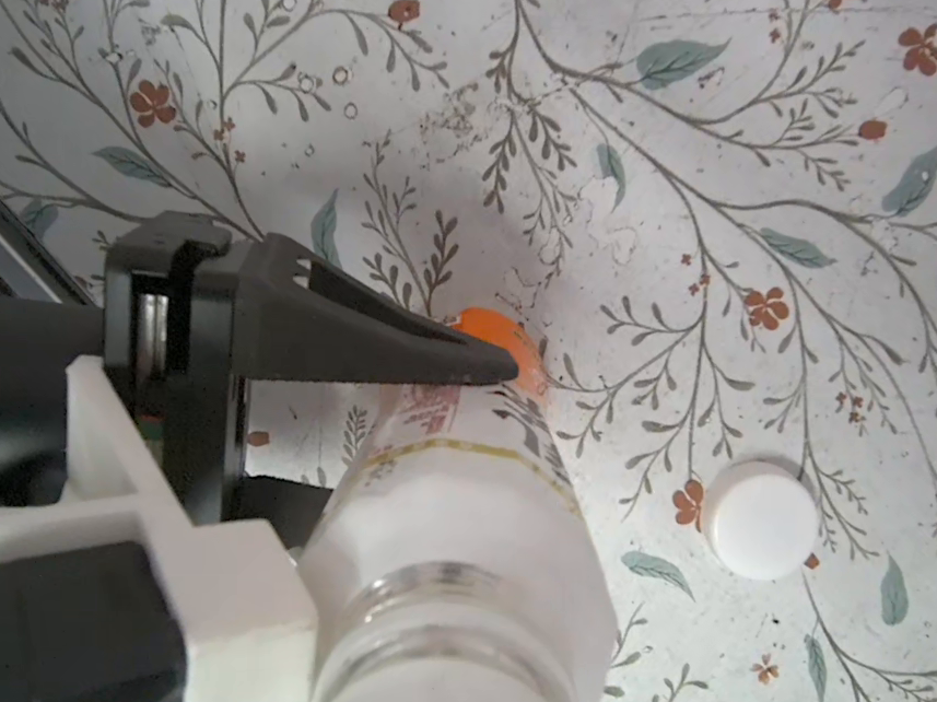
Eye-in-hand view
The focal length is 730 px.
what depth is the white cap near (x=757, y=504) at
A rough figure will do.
around 11 in
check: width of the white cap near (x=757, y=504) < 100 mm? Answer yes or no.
yes
